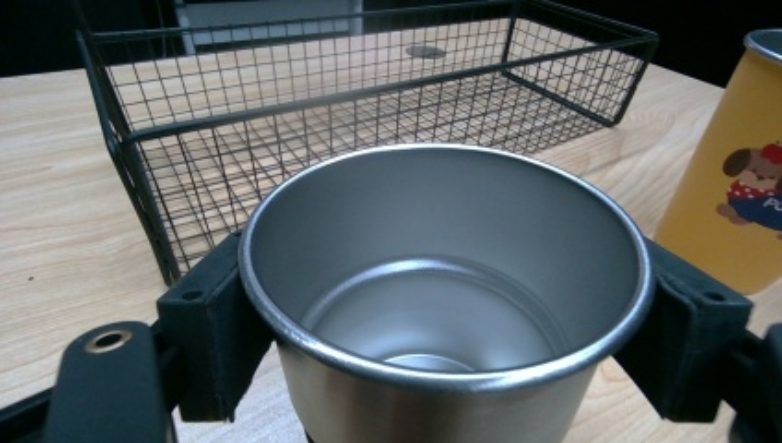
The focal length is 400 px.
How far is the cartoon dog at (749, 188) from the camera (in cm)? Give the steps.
Real size ≈ 3.4 cm
Edge pixels: (749, 148), (749, 222)
Size in pixels = 222 − 148 = 74 px
Distance from the camera = focal length × real size ÷ size in pixels = 400 × 3.4 ÷ 74 = 18.4 cm
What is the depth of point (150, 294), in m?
0.19
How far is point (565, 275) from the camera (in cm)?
9.5
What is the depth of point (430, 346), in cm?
11.7
